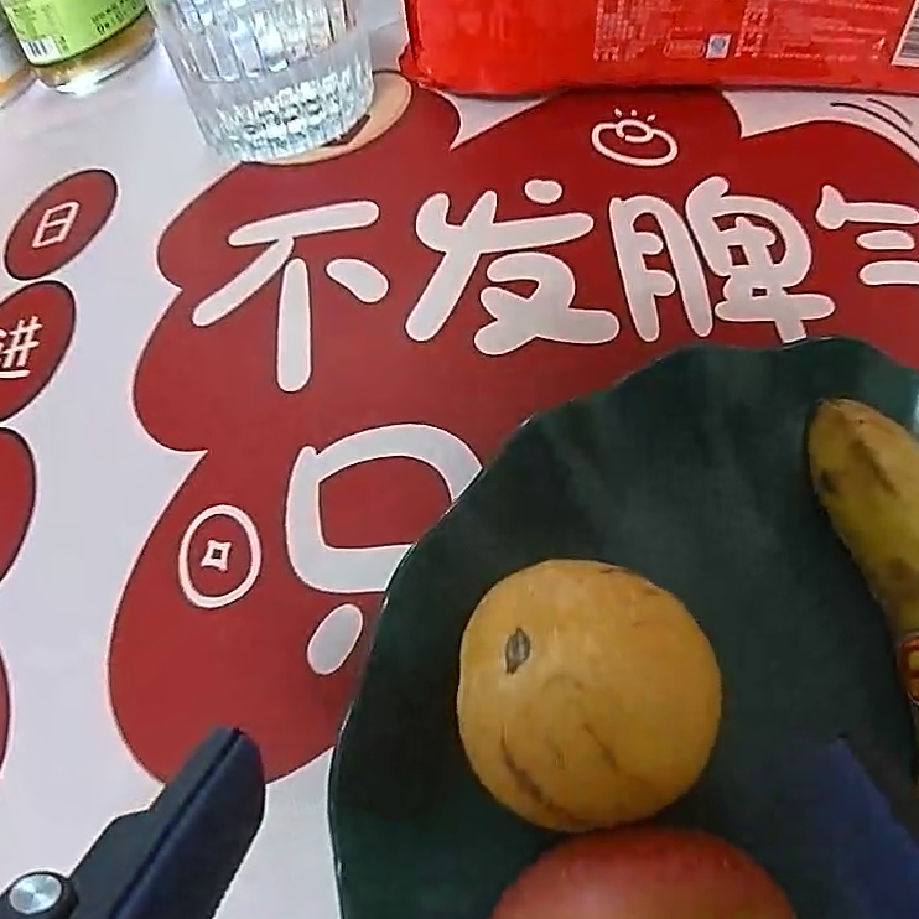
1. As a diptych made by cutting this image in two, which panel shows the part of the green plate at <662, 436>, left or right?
Right.
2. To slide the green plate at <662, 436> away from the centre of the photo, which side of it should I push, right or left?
Left.
